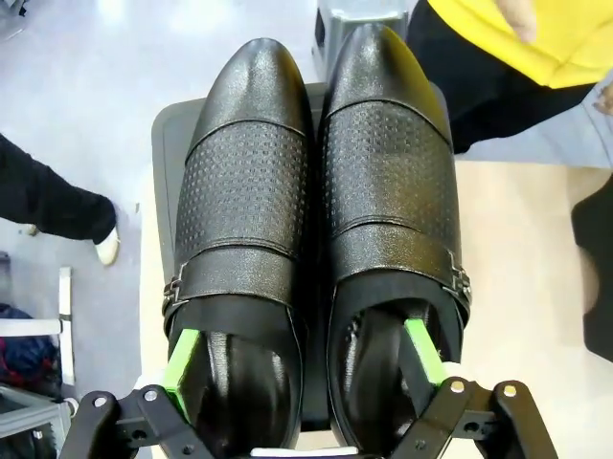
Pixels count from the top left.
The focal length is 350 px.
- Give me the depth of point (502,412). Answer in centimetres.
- Estimated at 8.2 cm.
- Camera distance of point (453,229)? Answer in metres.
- Approximately 0.165 m.
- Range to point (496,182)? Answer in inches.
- Somewhere near 13.0 in.
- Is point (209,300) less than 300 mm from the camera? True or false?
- true
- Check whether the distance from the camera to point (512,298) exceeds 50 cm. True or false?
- false
